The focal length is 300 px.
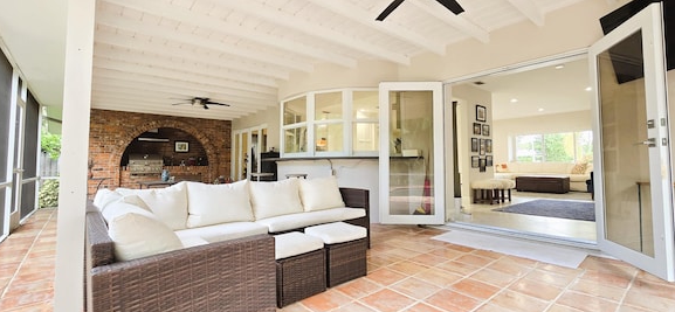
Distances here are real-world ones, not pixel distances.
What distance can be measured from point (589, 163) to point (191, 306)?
11282mm

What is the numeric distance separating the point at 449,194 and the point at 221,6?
12.9 feet

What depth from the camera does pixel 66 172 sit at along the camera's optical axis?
166 centimetres

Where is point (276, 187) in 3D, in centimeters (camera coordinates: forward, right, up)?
(325, -64, -34)

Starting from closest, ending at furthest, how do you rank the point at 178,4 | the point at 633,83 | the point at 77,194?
the point at 77,194, the point at 633,83, the point at 178,4

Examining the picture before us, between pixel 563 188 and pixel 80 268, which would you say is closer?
pixel 80 268

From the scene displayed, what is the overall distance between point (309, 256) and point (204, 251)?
95cm

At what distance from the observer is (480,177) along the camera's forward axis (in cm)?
685

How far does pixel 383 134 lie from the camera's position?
4.43 m

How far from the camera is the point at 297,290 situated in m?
2.15

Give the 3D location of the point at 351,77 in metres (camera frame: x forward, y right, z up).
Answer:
(5.10, 0.25, 1.34)

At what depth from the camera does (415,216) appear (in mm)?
4277

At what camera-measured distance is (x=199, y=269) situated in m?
1.40

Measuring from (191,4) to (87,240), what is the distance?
104 inches

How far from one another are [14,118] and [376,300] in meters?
5.33

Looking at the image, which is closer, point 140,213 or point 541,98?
point 140,213

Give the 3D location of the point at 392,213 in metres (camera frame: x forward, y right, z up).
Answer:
(4.38, 0.81, -0.84)

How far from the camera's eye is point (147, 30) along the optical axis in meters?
3.61

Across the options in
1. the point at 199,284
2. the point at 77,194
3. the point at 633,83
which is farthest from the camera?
the point at 633,83

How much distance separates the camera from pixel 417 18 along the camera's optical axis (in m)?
3.55

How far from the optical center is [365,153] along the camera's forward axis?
5.00 metres

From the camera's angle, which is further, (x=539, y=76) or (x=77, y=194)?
(x=539, y=76)

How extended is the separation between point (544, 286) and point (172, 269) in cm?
256
